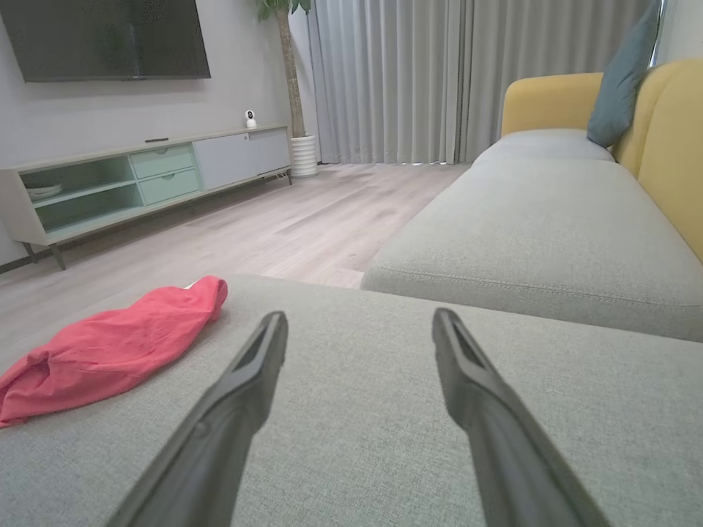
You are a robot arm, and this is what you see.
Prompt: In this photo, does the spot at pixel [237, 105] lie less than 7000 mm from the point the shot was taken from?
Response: Yes.

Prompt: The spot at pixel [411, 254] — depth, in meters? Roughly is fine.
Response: 0.67 m.

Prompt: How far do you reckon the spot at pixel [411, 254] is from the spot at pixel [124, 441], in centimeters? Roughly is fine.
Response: 51 cm.

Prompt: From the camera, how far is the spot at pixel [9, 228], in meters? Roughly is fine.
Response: 1.76 m.

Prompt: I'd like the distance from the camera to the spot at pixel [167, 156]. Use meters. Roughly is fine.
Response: 2.25 m.

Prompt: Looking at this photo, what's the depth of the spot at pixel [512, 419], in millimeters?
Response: 67 mm.

